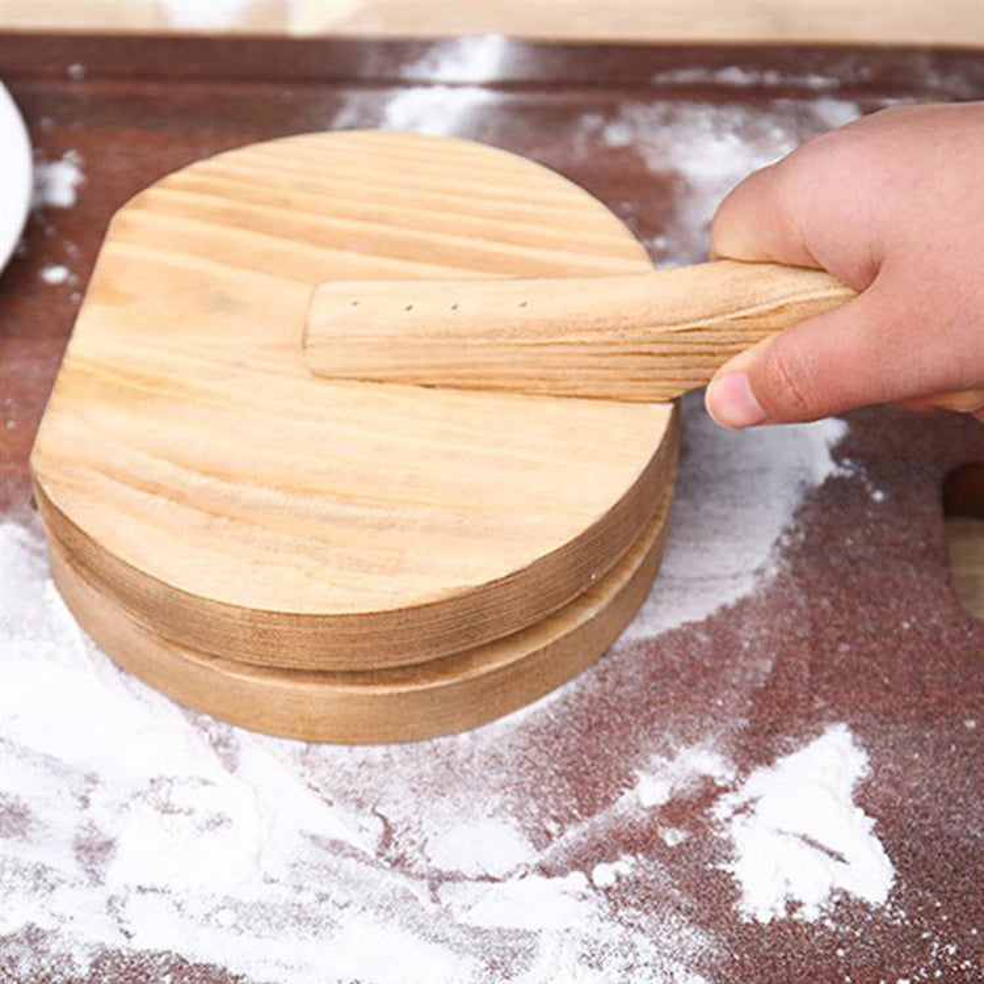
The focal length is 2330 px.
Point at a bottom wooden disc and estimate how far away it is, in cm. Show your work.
Position in the image: (378, 692)
Edges: (121, 665), (614, 639)
Size in pixels = sqrt((614 - 121)^2 + (665 - 639)^2) = 494 px
Real size ≈ 10.3 cm
Distance = focal length * real size / size in pixels = 2330 * 10.3 / 494 = 48.6 cm
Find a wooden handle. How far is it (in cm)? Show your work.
Position in the image: (560, 327)
Edges: (305, 343), (852, 295)
Size in pixels = sqrt((852 - 305)^2 + (343 - 295)^2) = 549 px
Real size ≈ 11.5 cm
Distance = focal length * real size / size in pixels = 2330 * 11.5 / 549 = 48.8 cm
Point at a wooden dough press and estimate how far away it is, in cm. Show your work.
Position in the image: (347, 474)
Edges: (51, 395), (668, 493)
Size in pixels = sqrt((668 - 51)^2 + (493 - 395)^2) = 625 px
Real size ≈ 13.0 cm
Distance = focal length * real size / size in pixels = 2330 * 13.0 / 625 = 48.5 cm
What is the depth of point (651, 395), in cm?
49.1
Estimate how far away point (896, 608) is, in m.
0.513
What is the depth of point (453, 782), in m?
0.486
